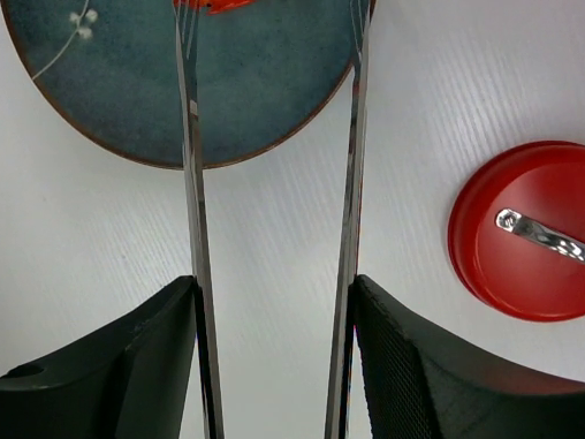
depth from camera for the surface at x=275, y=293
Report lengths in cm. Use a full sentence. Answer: In this image, the depth of the surface at x=275, y=293 is roughly 30.1 cm.
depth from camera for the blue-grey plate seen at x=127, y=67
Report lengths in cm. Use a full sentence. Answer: In this image, the depth of the blue-grey plate seen at x=127, y=67 is roughly 26.6 cm.
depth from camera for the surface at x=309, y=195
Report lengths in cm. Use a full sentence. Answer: In this image, the depth of the surface at x=309, y=195 is roughly 28.6 cm.
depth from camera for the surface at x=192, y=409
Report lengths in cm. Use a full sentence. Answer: In this image, the depth of the surface at x=192, y=409 is roughly 32.5 cm.
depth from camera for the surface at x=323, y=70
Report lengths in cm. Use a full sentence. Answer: In this image, the depth of the surface at x=323, y=70 is roughly 25.1 cm.
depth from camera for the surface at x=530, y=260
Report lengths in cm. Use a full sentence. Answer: In this image, the depth of the surface at x=530, y=260 is roughly 26.4 cm.
